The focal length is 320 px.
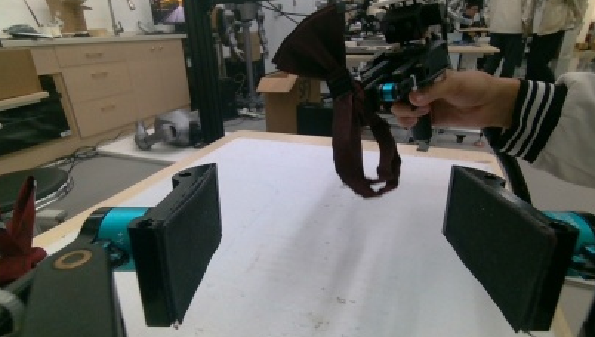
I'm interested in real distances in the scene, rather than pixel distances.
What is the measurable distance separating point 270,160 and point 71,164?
94.50 inches

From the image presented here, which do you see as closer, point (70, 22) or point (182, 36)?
point (70, 22)

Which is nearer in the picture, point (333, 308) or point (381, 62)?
point (333, 308)

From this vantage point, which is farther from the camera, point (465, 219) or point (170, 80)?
point (170, 80)

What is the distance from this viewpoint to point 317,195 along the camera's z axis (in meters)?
0.462

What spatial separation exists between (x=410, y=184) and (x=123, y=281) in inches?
15.44

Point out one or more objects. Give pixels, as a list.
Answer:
- held bow tie (342, 101)

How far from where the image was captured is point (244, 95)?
382.6cm

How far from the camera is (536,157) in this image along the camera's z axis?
1.149ft

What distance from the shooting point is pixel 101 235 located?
7.7 centimetres

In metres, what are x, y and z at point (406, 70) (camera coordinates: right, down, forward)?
(0.104, -0.094, 0.307)

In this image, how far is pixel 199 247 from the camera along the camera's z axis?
3.25 inches

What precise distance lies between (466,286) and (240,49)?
3.755 metres

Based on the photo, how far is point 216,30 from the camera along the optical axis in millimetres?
3536

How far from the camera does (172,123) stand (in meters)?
2.397

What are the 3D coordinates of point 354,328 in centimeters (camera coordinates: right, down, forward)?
(4.6, 12.9, 25.7)

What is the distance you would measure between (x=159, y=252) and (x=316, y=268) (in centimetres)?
27.6

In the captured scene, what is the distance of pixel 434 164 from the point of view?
55.2 cm
